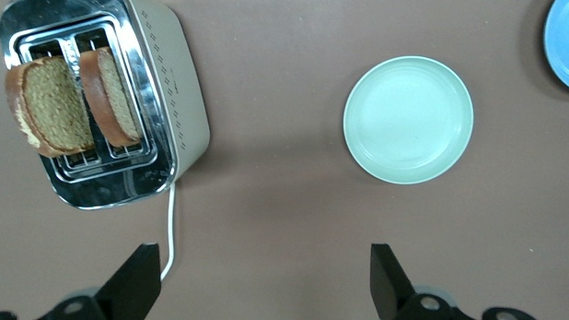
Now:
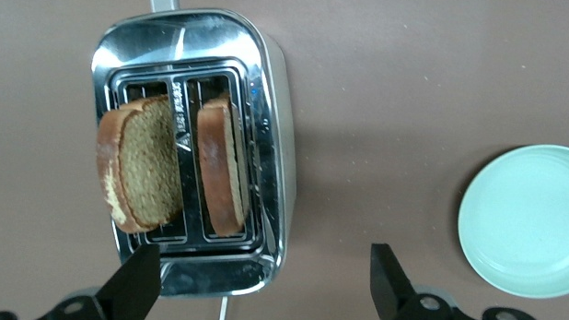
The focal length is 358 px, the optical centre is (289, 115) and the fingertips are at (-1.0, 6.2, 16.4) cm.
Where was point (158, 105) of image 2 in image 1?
[60, 61]
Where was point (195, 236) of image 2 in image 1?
[105, 156]
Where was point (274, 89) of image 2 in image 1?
[144, 33]
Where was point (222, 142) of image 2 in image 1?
[98, 72]
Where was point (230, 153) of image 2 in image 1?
[109, 82]
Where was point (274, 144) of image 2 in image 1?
[149, 73]
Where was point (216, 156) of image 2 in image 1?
[95, 84]
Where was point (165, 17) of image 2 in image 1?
out of view
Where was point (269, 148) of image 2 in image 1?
[146, 78]
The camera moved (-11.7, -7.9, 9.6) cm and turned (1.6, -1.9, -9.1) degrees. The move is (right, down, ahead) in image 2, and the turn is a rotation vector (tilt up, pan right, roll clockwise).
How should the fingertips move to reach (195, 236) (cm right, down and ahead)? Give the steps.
Match in image 1: (105, 156)
Lens distortion: small
Without the rotation = (105, 156) rotated by (-1.6, 1.9, 9.1) degrees = (114, 137)
Parallax in y = 137 - 236 = -99 px
Pixels from centre = 137 - 115 = 22 px
Depth = (focal length × move down - pixels from centre × move ahead) / parallax = (358 × (-7.9) - 22 × 9.6) / (-99) = (-2828.2 - 211.2) / (-99) = -3039.4 / (-99) = 30.7 cm
Right of the camera = (x - centre x) × depth / focal length = (195 - 289) × 30.7 / 358 = -8.1 cm
Down from the camera = (y - centre y) × depth / focal length = (236 - 115) × 30.7 / 358 = 10.4 cm
From the fingertips = (right, down, depth) - fingertips = (-8.1, 10.4, 30.7) - (-1.0, 6.2, 16.4) = (-7.1, 4.2, 14.3) cm
Is that point where the fingertips would close? no
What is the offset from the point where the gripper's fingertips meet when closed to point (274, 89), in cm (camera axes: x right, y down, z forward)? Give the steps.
Match in image 1: (144, 33)
Lens distortion: small
Without the rotation = (144, 33) rotated by (-1.6, 1.9, 9.1) degrees = (172, 24)
Parallax in x = 172 - 274 = -102 px
Pixels from centre = 172 - 289 = -117 px
Depth = (focal length × move right - pixels from centre × move ahead) / parallax = (358 × (-11.7) - (-117) × 9.6) / (-102) = (-4188.6 - (-1123.2)) / (-102) = -3065.4 / (-102) = 30.1 cm
Right of the camera = (x - centre x) × depth / focal length = (274 - 289) × 30.1 / 358 = -1.3 cm
Down from the camera = (y - centre y) × depth / focal length = (89 - 115) × 30.1 / 358 = -2.2 cm
From the fingertips = (right, down, depth) - fingertips = (-1.3, -2.2, 30.1) - (-1.0, 6.2, 16.4) = (-0.3, -8.4, 13.7) cm
Is that point where the fingertips would close? no
